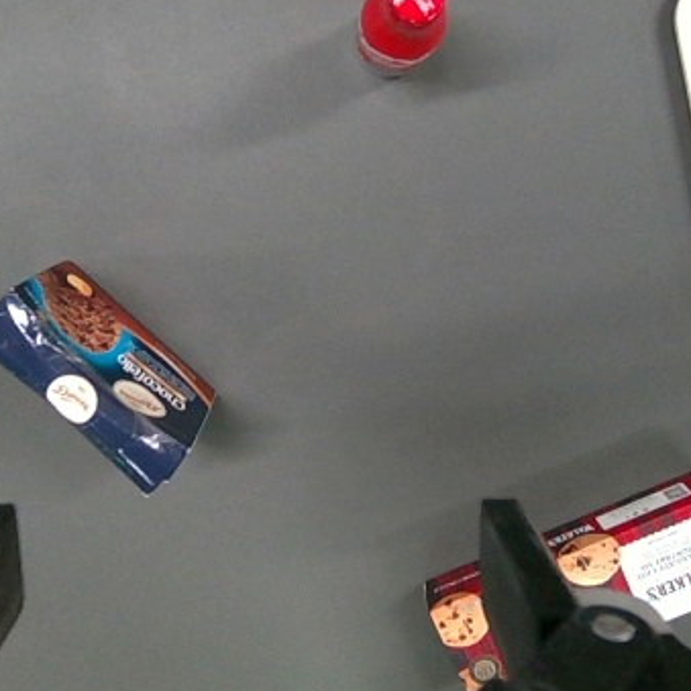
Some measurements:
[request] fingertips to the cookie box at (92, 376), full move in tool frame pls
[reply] left: 11.3 centimeters, then down: 7.7 centimeters, then forward: 30.9 centimeters
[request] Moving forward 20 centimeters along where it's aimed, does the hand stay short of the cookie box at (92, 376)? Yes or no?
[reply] yes
